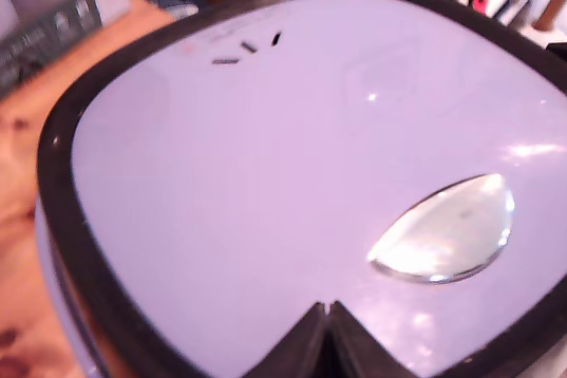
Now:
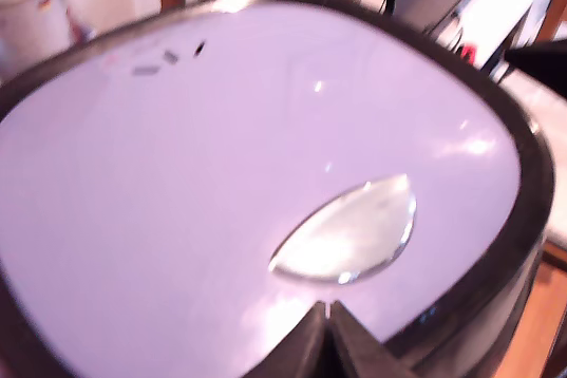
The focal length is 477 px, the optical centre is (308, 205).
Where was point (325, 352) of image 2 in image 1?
on the gripper
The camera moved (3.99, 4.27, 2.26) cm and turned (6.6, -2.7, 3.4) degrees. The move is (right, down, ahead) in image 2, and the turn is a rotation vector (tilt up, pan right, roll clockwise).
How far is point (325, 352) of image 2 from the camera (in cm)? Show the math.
Match in image 1: it moves with the camera, so can't triangulate
Depth by eye ≈ 11.5 cm
